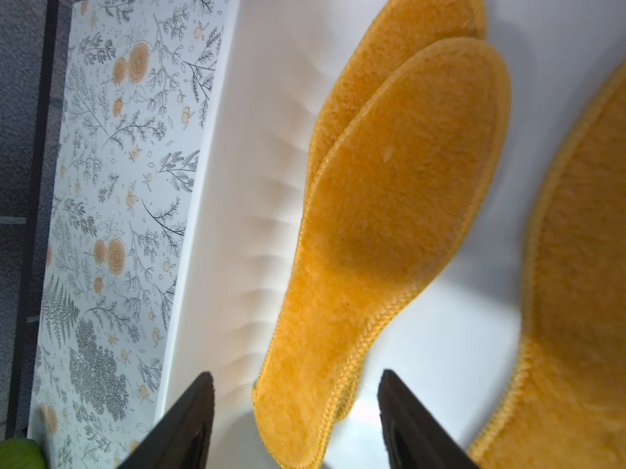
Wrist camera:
> What's the range from the camera to the surface at 530,204?
Options: 0.25 m | 0.12 m
0.12 m
> Tell me whether the surface at 18,83 is closer to the camera than the surface at 202,61.
Options: Yes | No
No
> How distant is the surface at 18,83 from the surface at 205,296?
Options: 0.50 m | 0.22 m | 0.33 m | 0.15 m
0.50 m
> Estimate how far from the lens the surface at 205,296 is.
Options: 0.09 m | 0.14 m
0.14 m
> Tell me the distance between the camera and the surface at 163,308.
Options: 0.24 m | 0.11 m
0.24 m
> Is the surface at 82,163 in front of the surface at 281,126, as seen from the camera?
Options: No | Yes
No
> how far is it the surface at 202,61 to the surface at 163,308
Options: 0.12 m | 0.22 m | 0.04 m | 0.06 m
0.22 m
